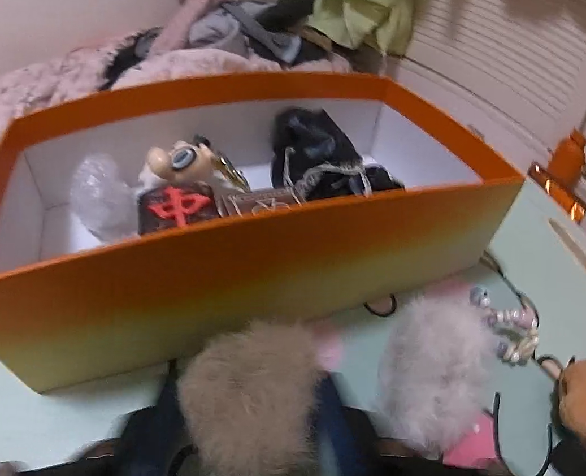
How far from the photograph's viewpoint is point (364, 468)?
0.220ft

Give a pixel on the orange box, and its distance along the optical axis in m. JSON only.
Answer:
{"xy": [193, 293], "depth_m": 0.104}

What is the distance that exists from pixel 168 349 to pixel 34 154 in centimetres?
14.2

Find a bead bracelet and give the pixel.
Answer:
(509, 325)

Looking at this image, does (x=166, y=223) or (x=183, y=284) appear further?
(x=166, y=223)

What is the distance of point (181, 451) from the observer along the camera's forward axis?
0.10 m

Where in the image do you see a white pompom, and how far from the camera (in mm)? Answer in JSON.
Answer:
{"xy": [435, 366], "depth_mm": 108}

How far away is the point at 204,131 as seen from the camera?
7.85 inches

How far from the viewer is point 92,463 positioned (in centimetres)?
5.7

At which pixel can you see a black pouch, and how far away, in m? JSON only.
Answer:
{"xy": [317, 145], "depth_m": 0.202}

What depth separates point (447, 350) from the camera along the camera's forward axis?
10.8 centimetres

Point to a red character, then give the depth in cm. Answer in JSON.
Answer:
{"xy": [176, 207], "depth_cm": 14.9}

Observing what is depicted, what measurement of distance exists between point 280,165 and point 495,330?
161mm

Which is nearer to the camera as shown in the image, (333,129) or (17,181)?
(17,181)

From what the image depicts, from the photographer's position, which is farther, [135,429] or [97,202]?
[97,202]

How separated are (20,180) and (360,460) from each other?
0.654 ft

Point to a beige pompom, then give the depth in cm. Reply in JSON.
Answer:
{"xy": [250, 434], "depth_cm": 8.9}

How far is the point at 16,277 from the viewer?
0.224ft

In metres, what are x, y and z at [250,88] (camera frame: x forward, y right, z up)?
(0.199, -0.023, 0.092)

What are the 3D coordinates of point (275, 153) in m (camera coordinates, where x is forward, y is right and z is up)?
(0.227, -0.011, 0.056)

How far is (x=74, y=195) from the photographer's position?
0.520 feet

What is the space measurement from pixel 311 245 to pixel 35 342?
96 mm

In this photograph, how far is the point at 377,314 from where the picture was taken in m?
0.17
